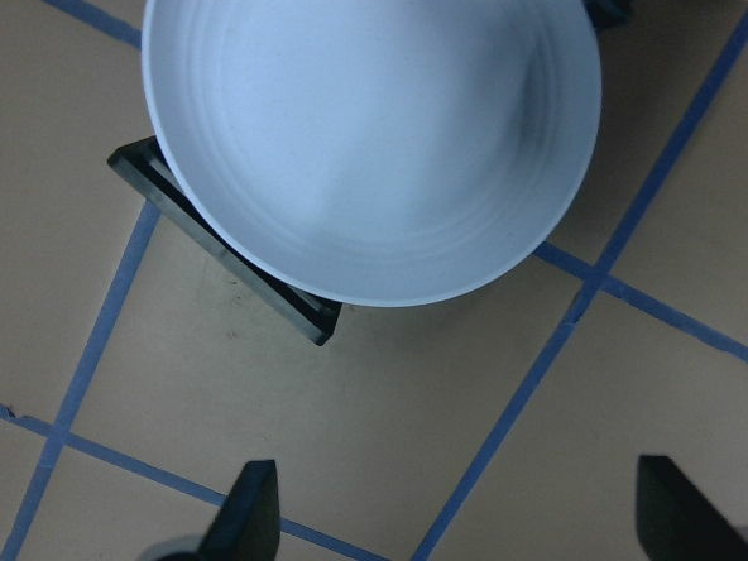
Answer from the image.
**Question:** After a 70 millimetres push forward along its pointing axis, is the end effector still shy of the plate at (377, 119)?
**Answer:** yes

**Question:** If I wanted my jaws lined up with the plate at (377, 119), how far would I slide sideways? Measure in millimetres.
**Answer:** left: 27 millimetres

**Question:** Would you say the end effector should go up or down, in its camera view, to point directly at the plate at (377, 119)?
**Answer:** up

